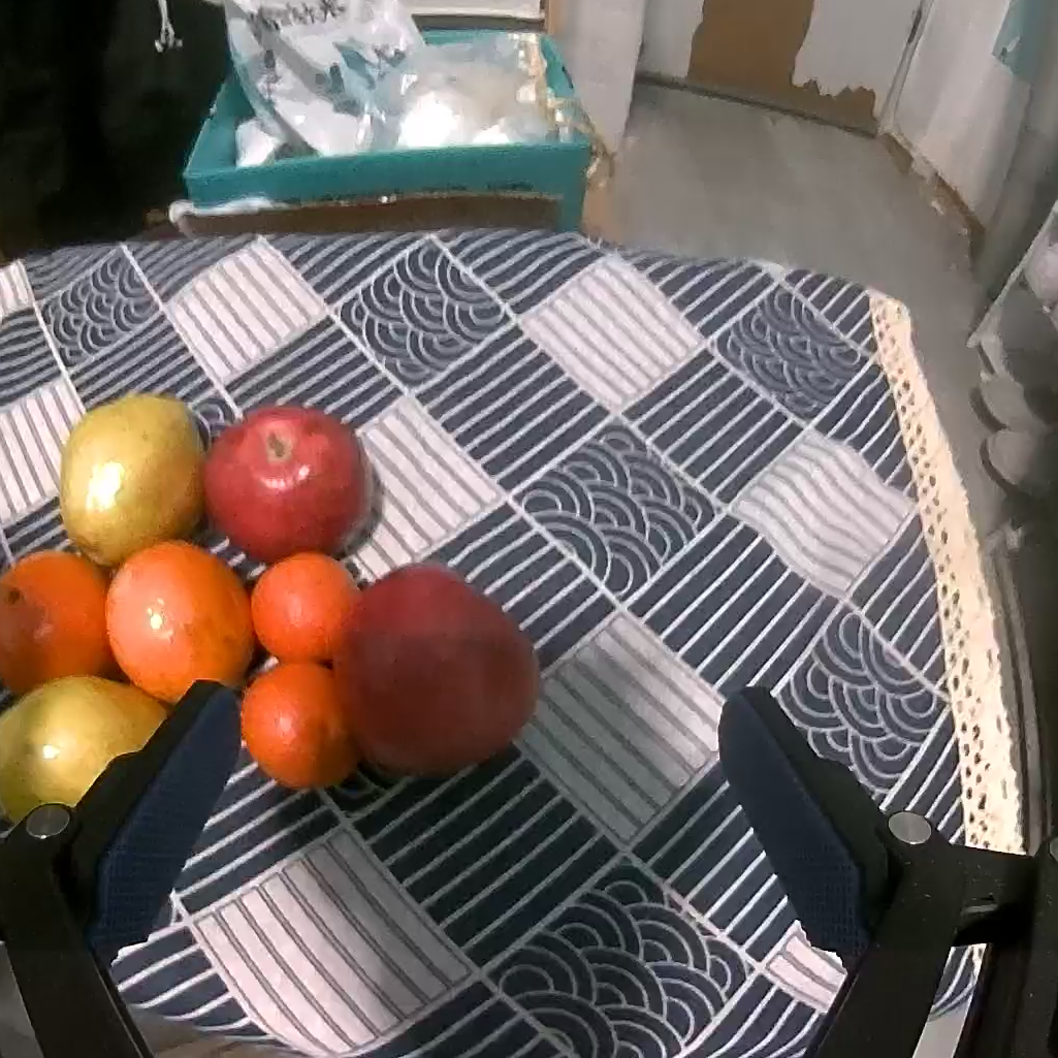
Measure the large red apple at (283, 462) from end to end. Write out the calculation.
Physical span ~ 6.0 cm
Endpoints: (275, 406), (296, 551)
Apparent span = sqrt((296 - 275)**2 + (551 - 406)**2) = 147 px
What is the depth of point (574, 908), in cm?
20.0
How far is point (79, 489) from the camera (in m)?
0.225
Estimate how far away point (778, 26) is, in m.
1.086
